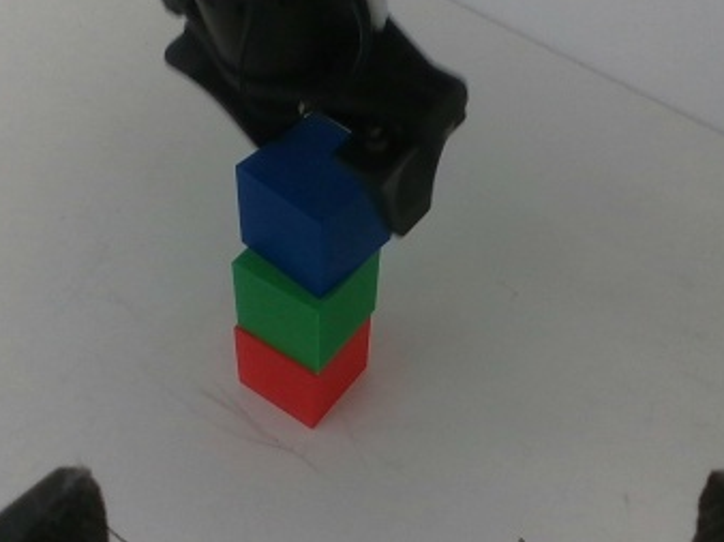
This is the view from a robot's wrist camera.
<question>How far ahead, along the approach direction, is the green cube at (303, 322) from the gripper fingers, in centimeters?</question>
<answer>That'd be 31.2 cm.</answer>
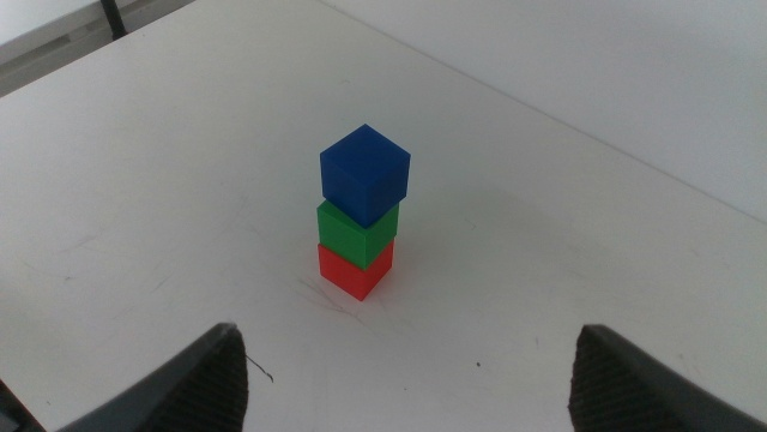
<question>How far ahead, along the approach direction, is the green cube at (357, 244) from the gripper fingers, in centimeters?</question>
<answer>That'd be 31.1 cm.</answer>
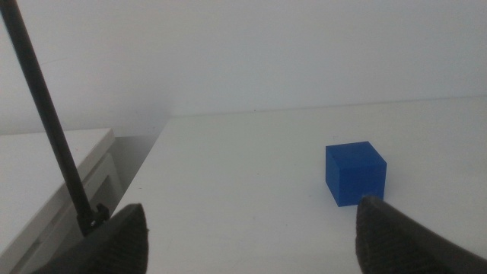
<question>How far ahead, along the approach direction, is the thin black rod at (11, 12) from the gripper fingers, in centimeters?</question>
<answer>That'd be 28.5 cm.</answer>
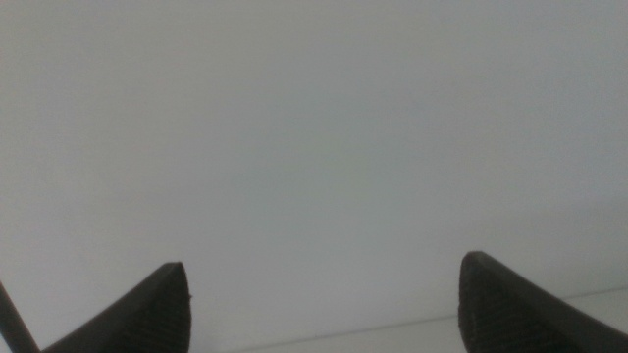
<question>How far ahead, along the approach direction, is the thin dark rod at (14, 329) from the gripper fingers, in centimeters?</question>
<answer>That'd be 23.7 cm.</answer>
